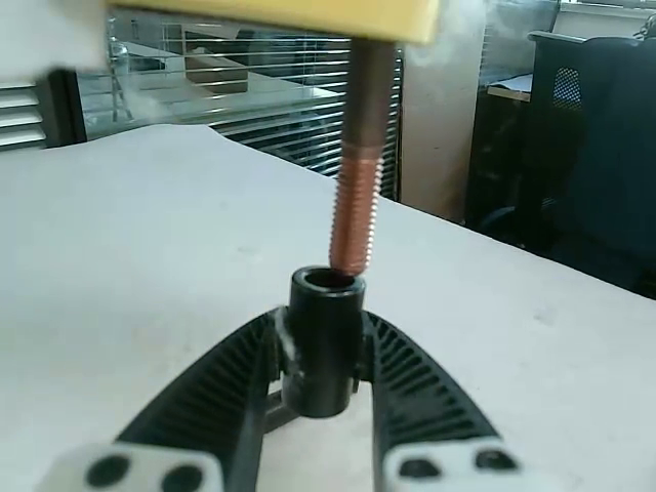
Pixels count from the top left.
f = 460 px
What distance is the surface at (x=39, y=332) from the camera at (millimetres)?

287 mm.

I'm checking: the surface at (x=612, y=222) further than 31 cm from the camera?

Yes.

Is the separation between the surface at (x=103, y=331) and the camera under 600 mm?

Yes.

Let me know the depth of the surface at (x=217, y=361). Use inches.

4.3 in.

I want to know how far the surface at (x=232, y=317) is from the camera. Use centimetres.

31.9 cm.

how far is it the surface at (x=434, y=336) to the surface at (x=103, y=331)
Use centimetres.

21.8 cm.

